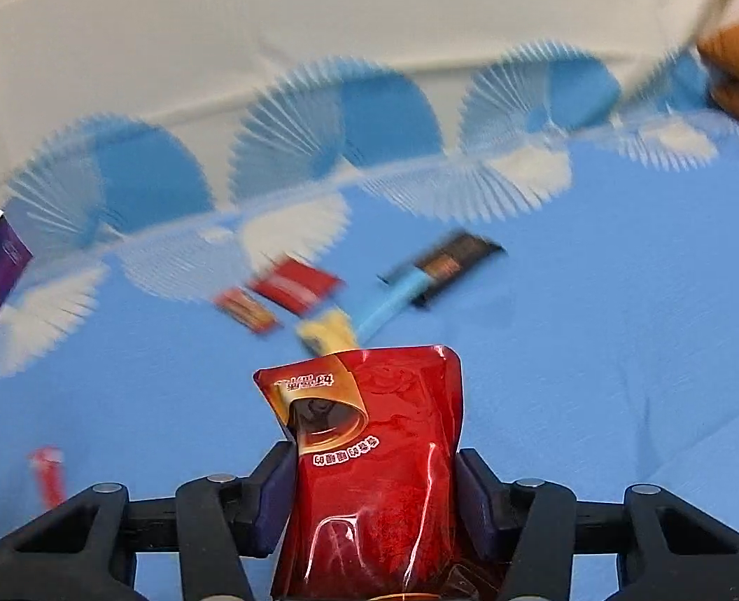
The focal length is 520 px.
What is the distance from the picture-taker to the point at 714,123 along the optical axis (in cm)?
72.2

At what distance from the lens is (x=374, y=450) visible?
131 millimetres

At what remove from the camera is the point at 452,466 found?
12.7 cm

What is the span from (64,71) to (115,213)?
187mm

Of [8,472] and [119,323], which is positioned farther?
[119,323]

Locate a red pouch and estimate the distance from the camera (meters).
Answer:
(382, 417), 0.141 meters

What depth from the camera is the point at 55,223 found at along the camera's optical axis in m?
0.546

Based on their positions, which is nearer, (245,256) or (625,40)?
(245,256)

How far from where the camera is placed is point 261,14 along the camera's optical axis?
537 millimetres

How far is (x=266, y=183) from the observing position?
0.620 m

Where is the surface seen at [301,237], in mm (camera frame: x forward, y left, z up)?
(566, 74, 69)

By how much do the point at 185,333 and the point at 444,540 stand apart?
40.1cm

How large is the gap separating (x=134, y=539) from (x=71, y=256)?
23.39 inches

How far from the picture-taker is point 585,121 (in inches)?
27.23

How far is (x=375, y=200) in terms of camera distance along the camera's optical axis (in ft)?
1.983

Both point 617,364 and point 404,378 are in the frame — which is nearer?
point 404,378

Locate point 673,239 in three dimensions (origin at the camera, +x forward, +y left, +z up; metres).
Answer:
(0.480, -0.317, 0.068)

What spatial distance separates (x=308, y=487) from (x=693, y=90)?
3.133ft
